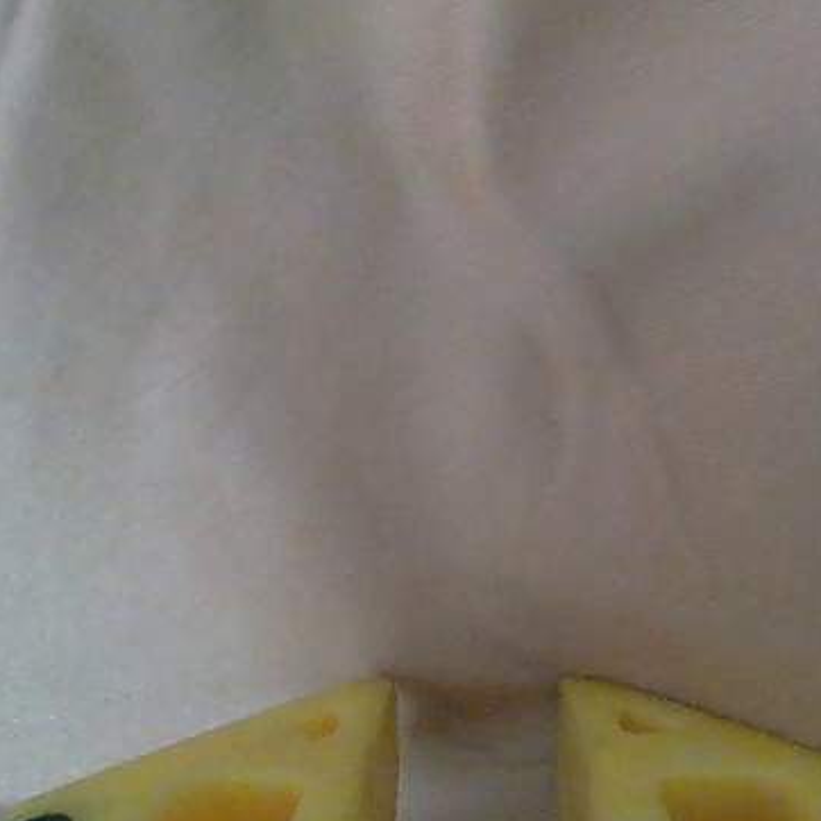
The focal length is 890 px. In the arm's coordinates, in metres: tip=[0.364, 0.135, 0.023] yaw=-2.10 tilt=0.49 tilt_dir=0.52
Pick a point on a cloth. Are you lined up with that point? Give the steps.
Cloth: pixel (484, 273)
Spot straight below the gripper: (500, 692)
Offset right in the image ≈ -0.002 m
Offset up in the image ≈ 0.046 m
Image right, in the arm's axes = (cos(yaw), sin(yaw)) = (cos(-2.10), sin(-2.10)) = (-0.505, -0.863)
Image up, in the arm's axes = (-sin(yaw), cos(yaw)) = (0.863, -0.505)
Move = offset right × image right + offset up × image up = -0.002 × (-0.505, -0.863) + 0.046 × (0.863, -0.505) = (0.041, -0.022) m
Goal = tip + move = (0.364, 0.135) + (0.041, -0.022) = (0.405, 0.113) m
Length of the move = √(0.041² + (-0.022)²) = 0.047 m
Lined up (within 0.02 m)? 0.047 ≥ 0.02, so no
